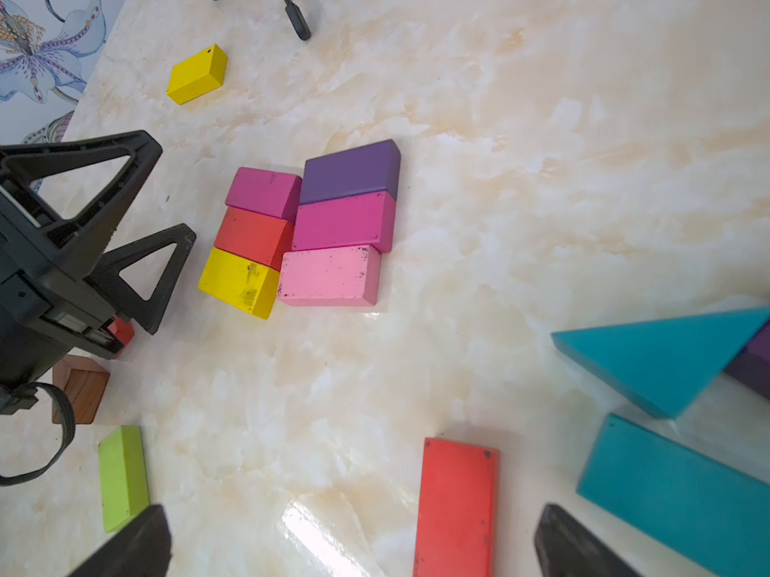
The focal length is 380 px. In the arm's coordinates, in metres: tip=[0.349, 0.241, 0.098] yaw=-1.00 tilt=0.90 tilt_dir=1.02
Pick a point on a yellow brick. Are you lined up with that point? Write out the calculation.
Yellow brick: at (238, 280)
Spot straight below the gripper: (437, 501)
Error right in the picture ≈ -0.125 m
Error up in the picture ≈ 0.116 m
Picture right, in the arm's axes = (cos(yaw), sin(yaw)) = (cos(-1.00), sin(-1.00)) = (0.540, -0.841)
Picture up, in the arm's axes = (-sin(yaw), cos(yaw)) = (0.841, 0.540)
Move = error right · picture right + error up · picture up = -0.125 · (0.540, -0.841) + 0.116 · (0.841, 0.540) = (0.030, 0.168) m
New position = tip + move = (0.349, 0.241) + (0.030, 0.168) = (0.379, 0.409) m
Distance to move = √(0.030² + 0.168²) = 0.171 m
Lined up (within 0.02 m)? 0.171 ≥ 0.02, so no
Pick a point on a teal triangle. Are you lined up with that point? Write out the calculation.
Teal triangle: at (661, 360)
Spot straight below the gripper: (437, 501)
Error right in the picture ≈ 0.079 m
Error up in the picture ≈ 0.044 m
Picture right, in the arm's axes = (cos(yaw), sin(yaw)) = (cos(-1.00), sin(-1.00)) = (0.540, -0.841)
Picture up, in the arm's axes = (-sin(yaw), cos(yaw)) = (0.841, 0.540)
Move = error right · picture right + error up · picture up = 0.079 · (0.540, -0.841) + 0.044 · (0.841, 0.540) = (0.080, -0.043) m
New position = tip + move = (0.349, 0.241) + (0.080, -0.043) = (0.429, 0.198) m
Distance to move = √(0.080² + (-0.043)²) = 0.091 m
Lined up (within 0.02 m)? 0.091 ≥ 0.02, so no
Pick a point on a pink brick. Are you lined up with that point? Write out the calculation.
Pink brick: at (332, 276)
Spot straight below the gripper: (437, 501)
Error right in the picture ≈ -0.052 m
Error up in the picture ≈ 0.104 m
Picture right, in the arm's axes = (cos(yaw), sin(yaw)) = (cos(-1.00), sin(-1.00)) = (0.540, -0.841)
Picture up, in the arm's axes = (-sin(yaw), cos(yaw)) = (0.841, 0.540)
Move = error right · picture right + error up · picture up = -0.052 · (0.540, -0.841) + 0.104 · (0.841, 0.540) = (0.059, 0.100) m
New position = tip + move = (0.349, 0.241) + (0.059, 0.100) = (0.408, 0.341) m
Distance to move = √(0.059² + 0.100²) = 0.116 m
Lined up (within 0.02 m)? 0.116 ≥ 0.02, so no
